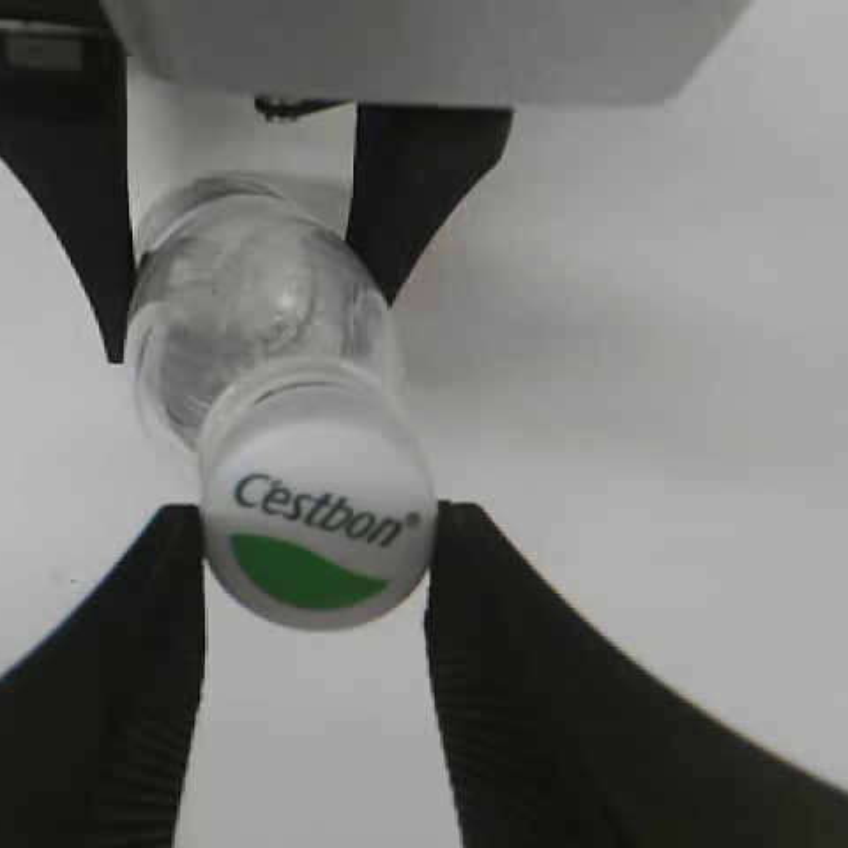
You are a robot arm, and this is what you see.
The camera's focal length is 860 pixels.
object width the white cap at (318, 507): 3.1 cm
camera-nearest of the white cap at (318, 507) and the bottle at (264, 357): the white cap
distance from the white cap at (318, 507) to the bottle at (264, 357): 3.1 cm
